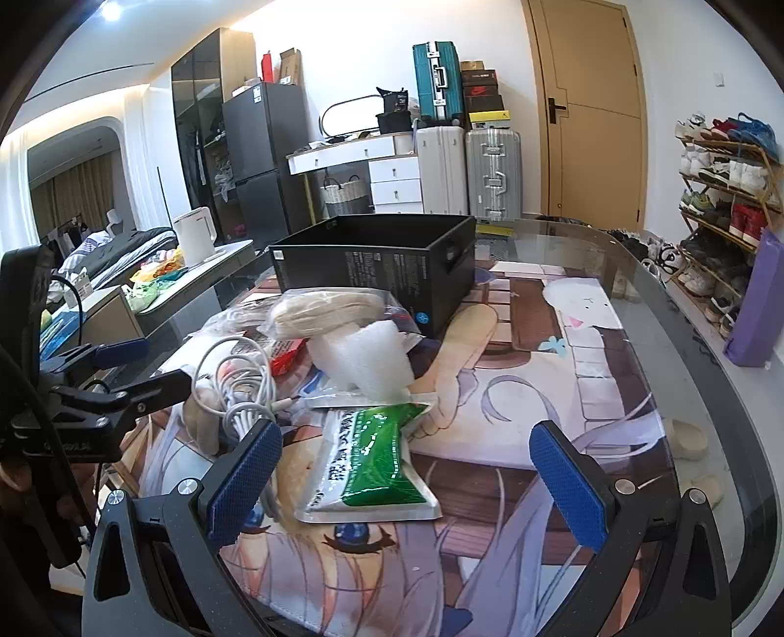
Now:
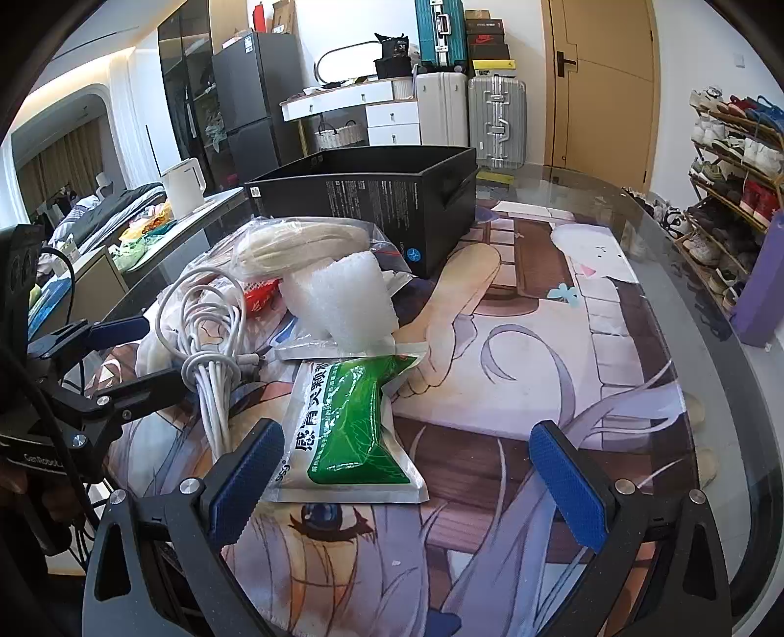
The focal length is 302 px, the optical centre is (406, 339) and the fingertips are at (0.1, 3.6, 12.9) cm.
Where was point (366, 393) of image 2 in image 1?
[389, 434]
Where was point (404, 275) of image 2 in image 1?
[414, 336]
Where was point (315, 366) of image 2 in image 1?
[342, 413]
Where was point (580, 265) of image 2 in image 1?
[569, 318]
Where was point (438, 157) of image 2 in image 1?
[442, 227]
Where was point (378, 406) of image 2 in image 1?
[399, 444]
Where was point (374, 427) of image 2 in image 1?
[396, 460]
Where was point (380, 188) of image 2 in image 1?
[393, 260]
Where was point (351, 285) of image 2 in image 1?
[378, 348]
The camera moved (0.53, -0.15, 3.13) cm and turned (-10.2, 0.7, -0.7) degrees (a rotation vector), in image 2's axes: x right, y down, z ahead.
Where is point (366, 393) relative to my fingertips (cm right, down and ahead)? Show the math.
In image 1: (389, 434)
Lens distortion: small
With the camera's turn undone = (389, 434) rotated by (10.2, -0.7, 0.7) degrees = (385, 377)
Parallax in x = 385 - 366 = 19 px
Pixels from centre = 385 - 406 = -21 px
Depth = (focal length × move right - pixels from centre × move ahead) / parallax = (302 × 0.53 - (-21) × 3.13) / 19 = (160.06 - (-65.73)) / 19 = 225.79 / 19 = 11.9 cm
Right of the camera = (x - centre x) × depth / focal length = (366 - 406) × 11.9 / 302 = -1.6 cm
Down from the camera = (y - centre y) × depth / focal length = (393 - 339) × 11.9 / 302 = 2.1 cm
From the fingertips = (right, down, depth) - fingertips = (-1.6, 2.1, 11.9) - (0.1, 3.6, 12.9) = (-1.7, -1.5, -1.0) cm
Between the fingers? maybe
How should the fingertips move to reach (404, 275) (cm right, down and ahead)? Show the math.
In image 1: (414, 336)
Lens distortion: small
With the camera's turn undone = (414, 336) rotated by (10.2, -0.7, 0.7) degrees = (411, 282)
Parallax in x = 411 - 404 = 7 px, too small to triangulate
Depth by eye ≈ 17.8 cm
Right of the camera ≈ -0.2 cm
Down from the camera ≈ -3.9 cm
From the fingertips = (right, down, depth) - fingertips = (-0.2, -3.9, 17.8) - (0.1, 3.6, 12.9) = (-0.3, -7.5, 4.9) cm
Between the fingers? no
